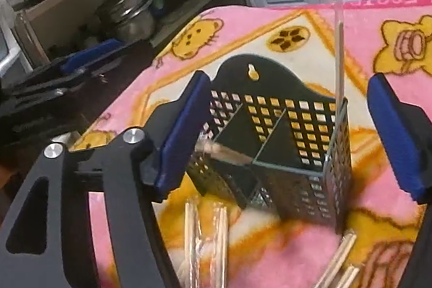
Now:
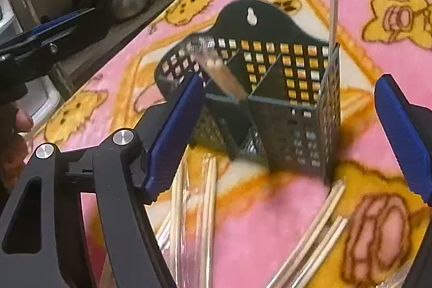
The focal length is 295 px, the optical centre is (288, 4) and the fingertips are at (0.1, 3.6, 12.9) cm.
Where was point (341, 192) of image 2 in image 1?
[353, 241]
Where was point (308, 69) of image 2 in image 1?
[315, 123]
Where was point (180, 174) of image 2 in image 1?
[192, 221]
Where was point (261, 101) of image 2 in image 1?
[267, 164]
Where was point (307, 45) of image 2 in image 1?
[312, 101]
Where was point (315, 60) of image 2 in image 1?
[322, 115]
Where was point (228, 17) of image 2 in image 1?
[228, 72]
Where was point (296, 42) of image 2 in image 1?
[301, 99]
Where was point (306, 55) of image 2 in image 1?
[313, 110]
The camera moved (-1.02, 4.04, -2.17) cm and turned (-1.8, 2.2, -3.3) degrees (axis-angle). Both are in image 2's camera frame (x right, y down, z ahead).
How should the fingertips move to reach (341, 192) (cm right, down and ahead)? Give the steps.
Match in image 1: (353, 241)
Lens distortion: too large to triangulate
Depth: about 23.4 cm
Right of the camera: about 5.0 cm
Down from the camera: about 17.8 cm
From the fingertips = (right, down, depth) - fingertips = (5.0, 17.8, 23.4) - (0.1, 3.6, 12.9) = (4.9, 14.2, 10.5) cm
Between the fingers? no
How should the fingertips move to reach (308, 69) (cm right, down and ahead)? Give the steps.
Match in image 1: (315, 123)
Lens distortion: too large to triangulate
Depth: about 28.6 cm
Right of the camera: about 1.9 cm
Down from the camera: about 6.5 cm
From the fingertips = (right, down, depth) - fingertips = (1.9, 6.5, 28.6) - (0.1, 3.6, 12.9) = (1.8, 2.9, 15.7) cm
Between the fingers? no
